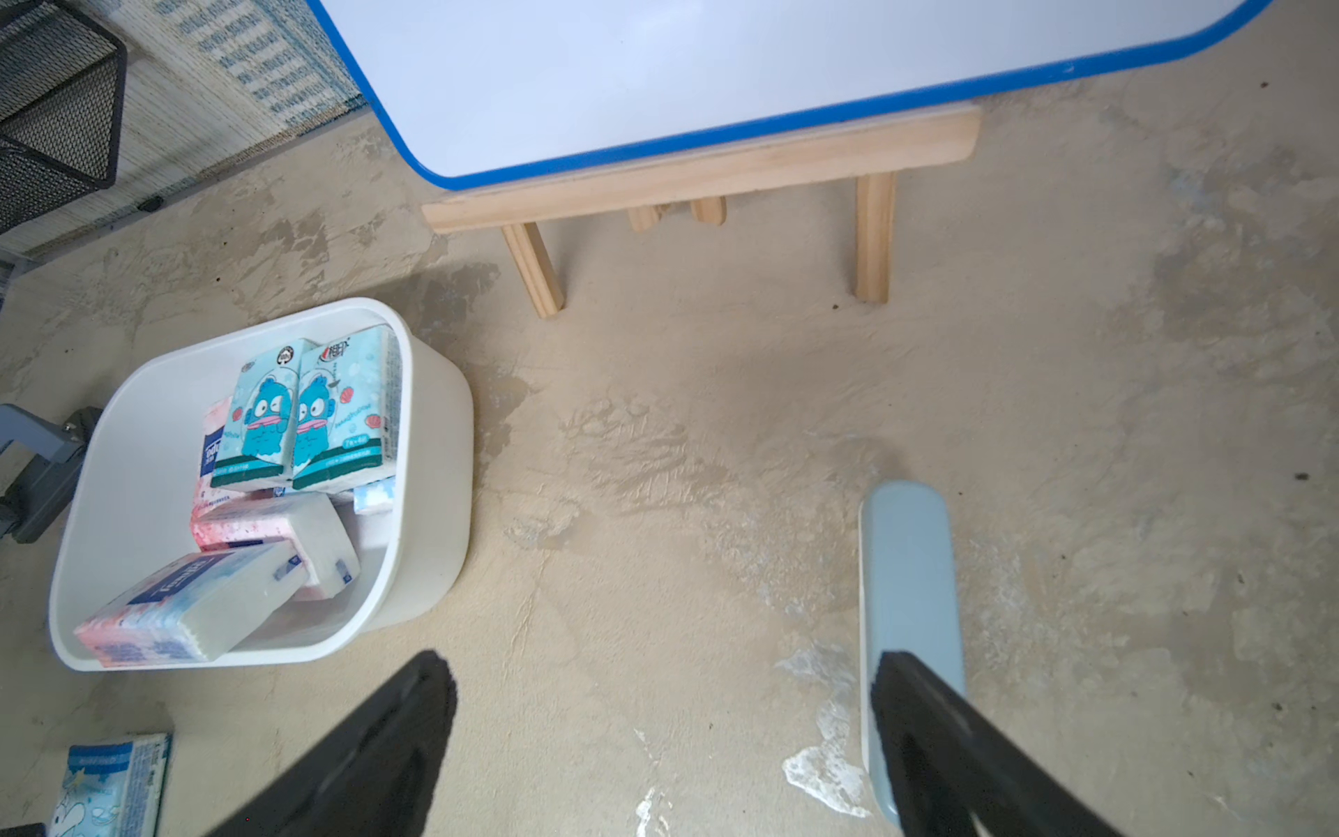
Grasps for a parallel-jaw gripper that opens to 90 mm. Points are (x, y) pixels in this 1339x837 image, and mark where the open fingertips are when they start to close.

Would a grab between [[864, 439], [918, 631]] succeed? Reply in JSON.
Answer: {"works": false, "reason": "finger_hits_object"}

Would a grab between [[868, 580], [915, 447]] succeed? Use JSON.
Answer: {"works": false, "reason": "finger_hits_object"}

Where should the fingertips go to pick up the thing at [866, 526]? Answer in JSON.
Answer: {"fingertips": [[831, 565], [970, 578]]}

